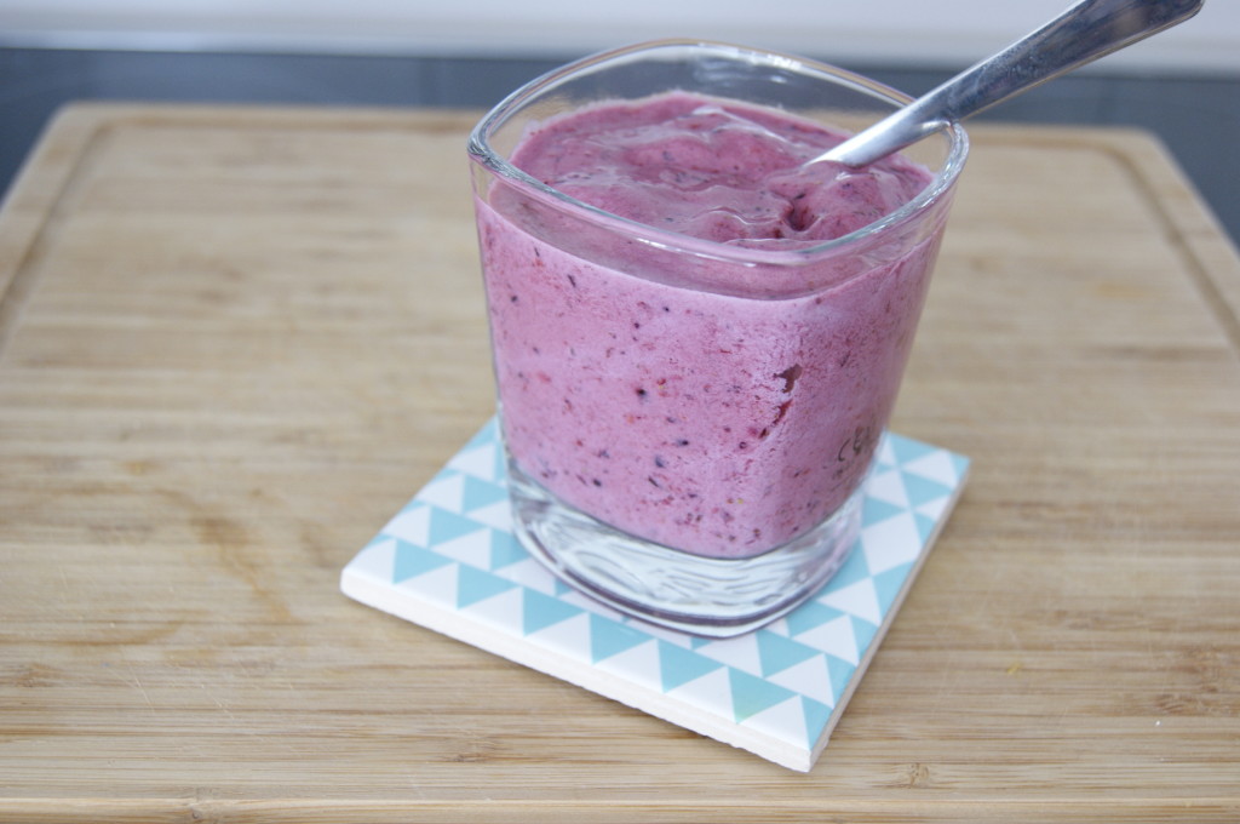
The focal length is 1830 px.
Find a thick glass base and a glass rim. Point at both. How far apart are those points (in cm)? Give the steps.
Thick glass base: at (677, 570), depth ≈ 34.4 cm
Glass rim: at (687, 240), depth ≈ 29.7 cm
Offset across the image ≈ 5.8 cm
Depth offset = 34.4 - 29.7 = 4.7 cm
Total distance = √(offset across the image² + depth offset²) = √(5.8² + 4.7²) = 7.5 cm
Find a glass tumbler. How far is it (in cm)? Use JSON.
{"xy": [692, 354], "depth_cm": 30.9}
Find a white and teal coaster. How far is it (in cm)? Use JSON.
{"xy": [638, 658], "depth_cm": 34.3}
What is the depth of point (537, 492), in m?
0.358
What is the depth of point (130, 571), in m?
0.368
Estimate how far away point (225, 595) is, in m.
0.363
